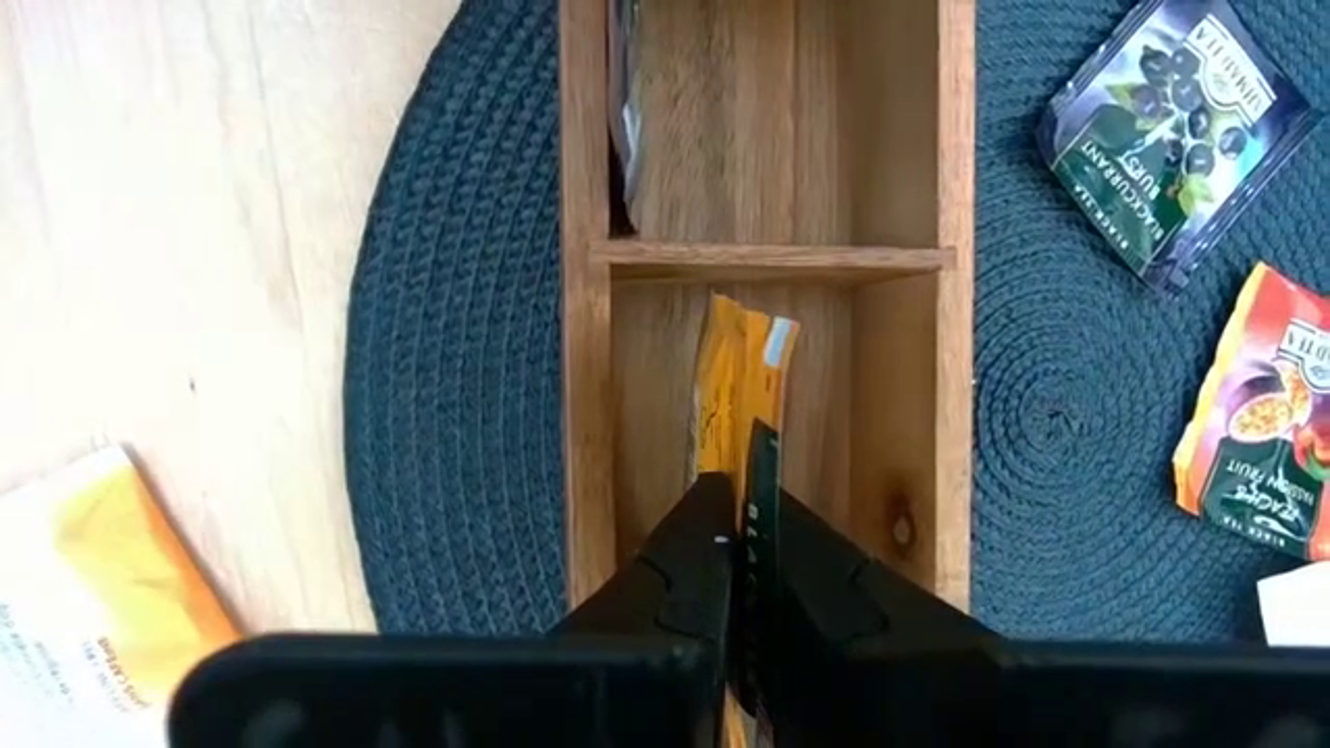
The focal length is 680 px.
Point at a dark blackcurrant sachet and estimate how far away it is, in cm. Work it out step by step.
Position in the image: (1179, 117)
Edges: (1092, 220), (1254, 41)
Span in the image = sqrt((1254 - 1092)^2 + (220 - 41)^2) = 241 px
True span: about 7.1 cm
Depth = focal length * true span / span in the image = 680 * 7.1 / 241 = 20.0 cm
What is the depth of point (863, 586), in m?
0.066
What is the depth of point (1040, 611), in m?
0.192
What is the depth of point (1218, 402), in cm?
19.7
